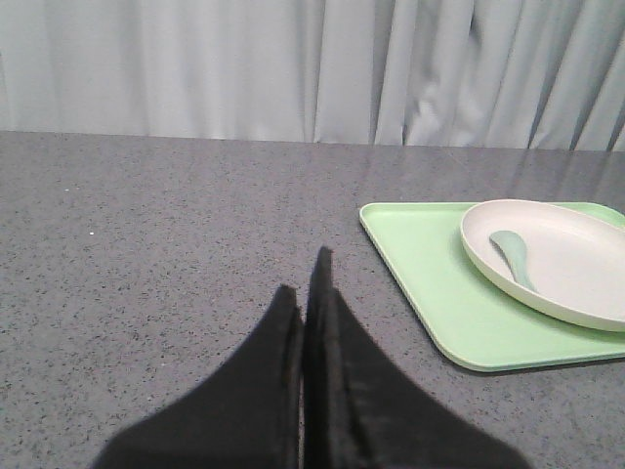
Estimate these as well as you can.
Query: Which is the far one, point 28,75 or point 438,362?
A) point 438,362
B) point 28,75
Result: B) point 28,75
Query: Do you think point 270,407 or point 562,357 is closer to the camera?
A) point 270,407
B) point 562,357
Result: A) point 270,407
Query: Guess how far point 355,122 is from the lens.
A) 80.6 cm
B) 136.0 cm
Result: A) 80.6 cm
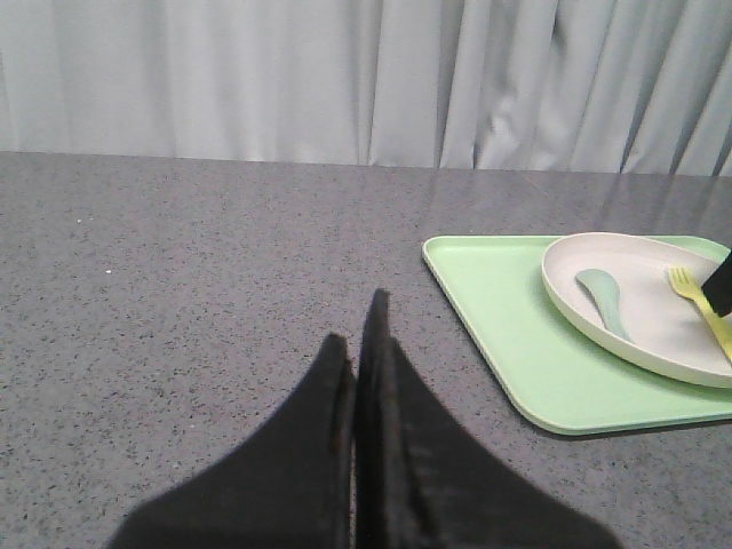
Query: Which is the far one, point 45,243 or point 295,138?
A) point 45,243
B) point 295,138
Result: B) point 295,138
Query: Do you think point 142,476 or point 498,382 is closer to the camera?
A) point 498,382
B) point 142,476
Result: B) point 142,476
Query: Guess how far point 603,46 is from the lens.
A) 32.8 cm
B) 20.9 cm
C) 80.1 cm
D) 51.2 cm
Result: C) 80.1 cm
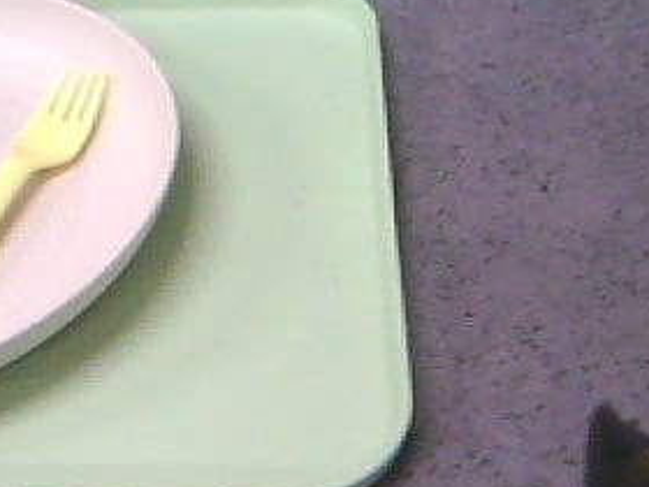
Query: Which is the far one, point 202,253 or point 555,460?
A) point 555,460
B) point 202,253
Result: B) point 202,253
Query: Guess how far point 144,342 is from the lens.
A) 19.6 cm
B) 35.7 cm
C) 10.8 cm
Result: B) 35.7 cm
